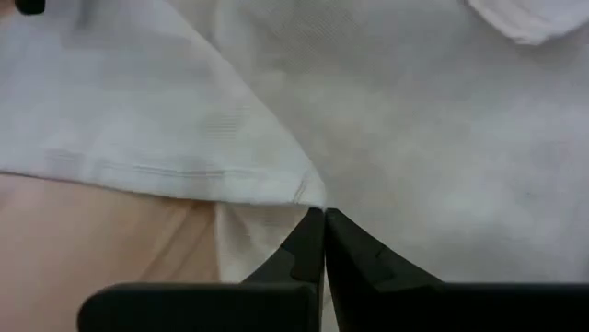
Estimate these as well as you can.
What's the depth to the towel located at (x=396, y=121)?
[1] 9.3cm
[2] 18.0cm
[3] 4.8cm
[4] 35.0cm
[2]
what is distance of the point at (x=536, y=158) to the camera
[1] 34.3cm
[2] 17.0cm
[2]
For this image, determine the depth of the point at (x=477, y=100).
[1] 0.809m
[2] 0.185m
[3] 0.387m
[2]
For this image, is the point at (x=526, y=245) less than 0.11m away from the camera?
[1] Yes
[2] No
[2]
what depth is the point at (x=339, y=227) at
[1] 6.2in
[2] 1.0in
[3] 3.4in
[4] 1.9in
[3]
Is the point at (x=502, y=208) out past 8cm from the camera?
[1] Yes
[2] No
[1]
